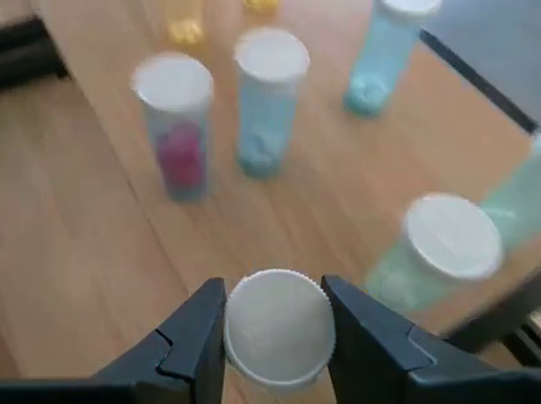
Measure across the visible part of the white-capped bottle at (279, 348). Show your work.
True size ~ 2.7 cm
Endpoints: (279, 269), (279, 392)
Apparent size = 392 - 269 = 123 px
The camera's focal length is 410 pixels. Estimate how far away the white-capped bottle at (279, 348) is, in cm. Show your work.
Depth = focal length * true size / apparent size = 410 * 2.7 / 123 = 9.0 cm
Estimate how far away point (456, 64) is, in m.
1.710
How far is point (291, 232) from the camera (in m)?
0.180
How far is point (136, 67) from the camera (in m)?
0.227
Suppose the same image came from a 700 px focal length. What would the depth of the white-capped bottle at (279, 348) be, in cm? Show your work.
Depth = focal length * true size / apparent size = 700 * 2.7 / 123 = 15.4 cm
